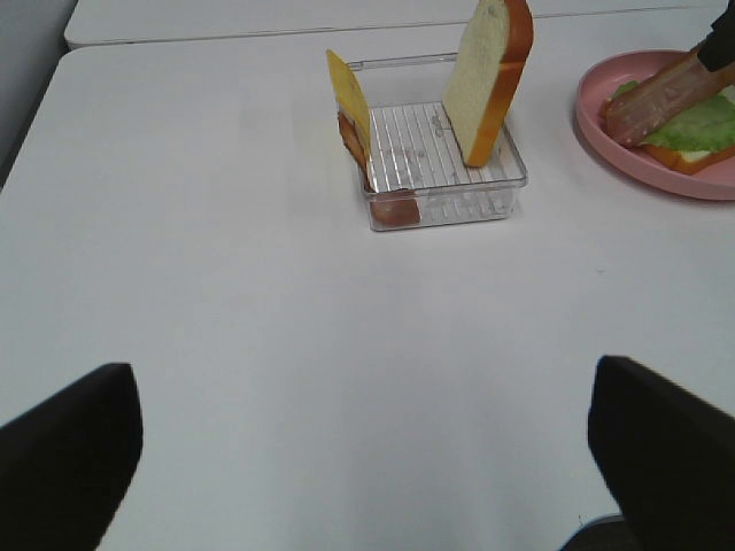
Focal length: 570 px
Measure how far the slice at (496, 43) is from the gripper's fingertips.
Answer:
16.2 inches
